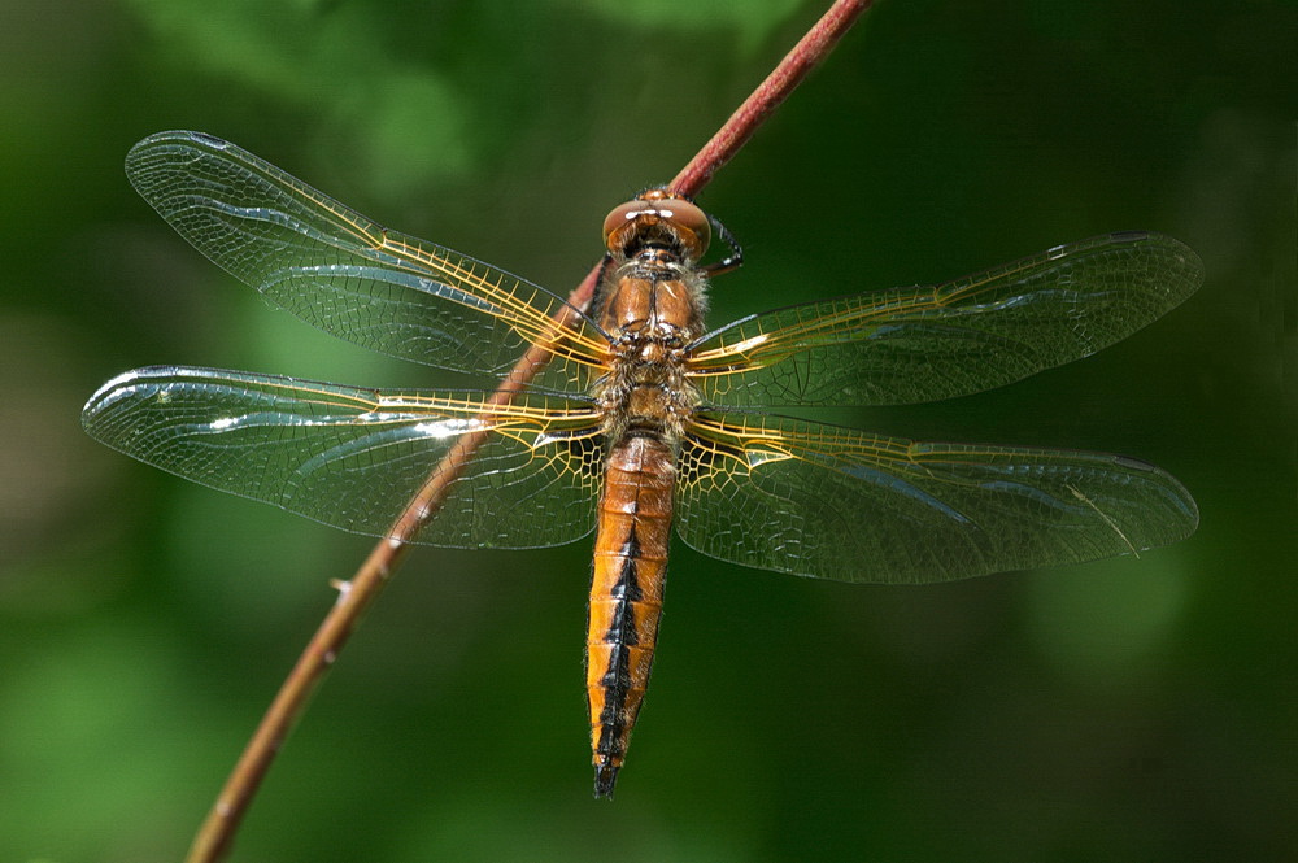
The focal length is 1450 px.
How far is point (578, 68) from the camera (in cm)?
12.7
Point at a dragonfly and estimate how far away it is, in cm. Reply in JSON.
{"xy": [643, 404], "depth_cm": 9.8}
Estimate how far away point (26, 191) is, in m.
0.122
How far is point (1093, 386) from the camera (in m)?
0.120
